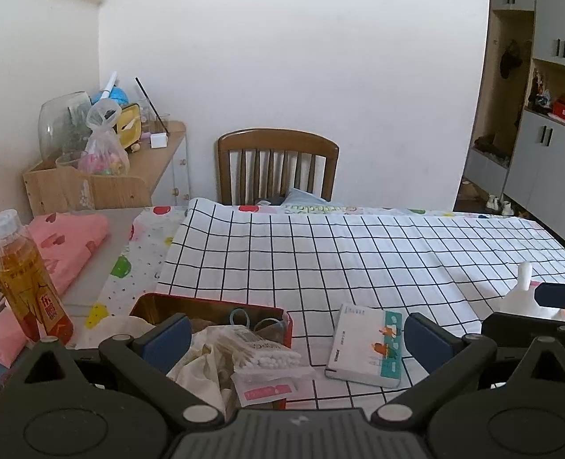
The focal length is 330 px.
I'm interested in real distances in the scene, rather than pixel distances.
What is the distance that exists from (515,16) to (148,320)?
11.694 feet

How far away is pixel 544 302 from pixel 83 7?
4.500ft

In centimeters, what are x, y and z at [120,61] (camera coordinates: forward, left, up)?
(107.0, 64.4, 65.9)

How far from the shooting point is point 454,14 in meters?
1.09

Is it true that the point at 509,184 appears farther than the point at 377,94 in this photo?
Yes

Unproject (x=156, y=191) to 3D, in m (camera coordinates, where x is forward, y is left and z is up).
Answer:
(0.780, 0.314, 0.094)

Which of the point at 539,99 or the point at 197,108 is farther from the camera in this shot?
the point at 539,99

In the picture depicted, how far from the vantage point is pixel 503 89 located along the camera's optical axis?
2579 millimetres

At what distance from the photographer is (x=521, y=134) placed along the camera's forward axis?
2206 millimetres

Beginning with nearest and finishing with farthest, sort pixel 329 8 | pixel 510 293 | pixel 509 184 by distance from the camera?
1. pixel 510 293
2. pixel 329 8
3. pixel 509 184

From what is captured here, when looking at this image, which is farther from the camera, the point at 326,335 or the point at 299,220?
the point at 299,220

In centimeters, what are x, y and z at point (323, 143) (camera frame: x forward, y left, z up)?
(118.8, -14.9, 31.7)

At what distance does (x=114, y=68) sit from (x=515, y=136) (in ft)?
10.39

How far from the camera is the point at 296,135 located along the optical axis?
1211 millimetres

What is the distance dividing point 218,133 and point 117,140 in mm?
564

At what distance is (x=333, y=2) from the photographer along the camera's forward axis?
3.471ft

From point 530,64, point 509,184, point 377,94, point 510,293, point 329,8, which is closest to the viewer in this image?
point 510,293

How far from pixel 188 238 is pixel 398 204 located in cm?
121.8

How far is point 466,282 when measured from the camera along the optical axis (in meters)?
0.52

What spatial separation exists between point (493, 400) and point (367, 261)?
528 millimetres

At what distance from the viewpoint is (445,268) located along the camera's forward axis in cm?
55.6

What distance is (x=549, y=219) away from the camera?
1.99 meters

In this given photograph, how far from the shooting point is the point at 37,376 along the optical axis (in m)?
0.07
